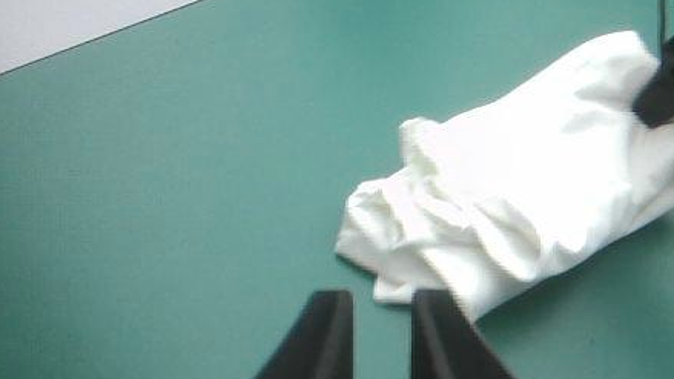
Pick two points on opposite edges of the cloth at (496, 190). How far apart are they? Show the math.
Physical size ≈ 22.5 cm
Edges: (358, 264), (635, 116)
Apparent size = sqrt((635 - 358)^2 + (264 - 116)^2) = 314 px
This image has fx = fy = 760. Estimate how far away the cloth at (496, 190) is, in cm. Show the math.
Distance from the camera = focal length * physical size / apparent size = 760 * 22.5 / 314 = 54.5 cm
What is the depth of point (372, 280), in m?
0.550
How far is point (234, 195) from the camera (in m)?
0.586
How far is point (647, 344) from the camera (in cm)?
53.4
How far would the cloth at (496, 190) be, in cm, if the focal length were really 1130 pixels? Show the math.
Distance from the camera = focal length * physical size / apparent size = 1130 * 22.5 / 314 = 81.0 cm
